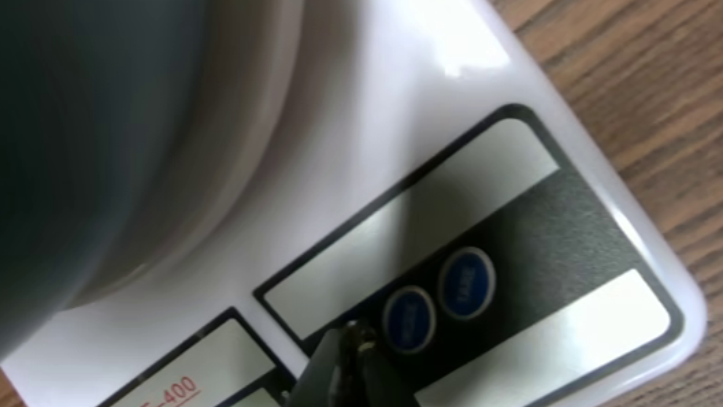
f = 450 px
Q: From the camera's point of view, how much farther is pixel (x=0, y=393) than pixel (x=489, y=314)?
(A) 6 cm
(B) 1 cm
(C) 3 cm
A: A
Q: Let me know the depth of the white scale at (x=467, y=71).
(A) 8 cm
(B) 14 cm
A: A
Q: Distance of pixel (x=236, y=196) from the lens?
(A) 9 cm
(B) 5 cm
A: A
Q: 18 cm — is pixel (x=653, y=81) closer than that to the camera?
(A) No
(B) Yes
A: B
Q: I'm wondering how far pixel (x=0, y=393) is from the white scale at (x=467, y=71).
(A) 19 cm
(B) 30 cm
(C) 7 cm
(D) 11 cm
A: A
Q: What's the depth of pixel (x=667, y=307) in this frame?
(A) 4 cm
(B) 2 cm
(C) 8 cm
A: C
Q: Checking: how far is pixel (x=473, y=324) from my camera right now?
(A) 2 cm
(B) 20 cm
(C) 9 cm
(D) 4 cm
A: C
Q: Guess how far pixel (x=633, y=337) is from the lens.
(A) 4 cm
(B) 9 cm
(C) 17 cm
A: B
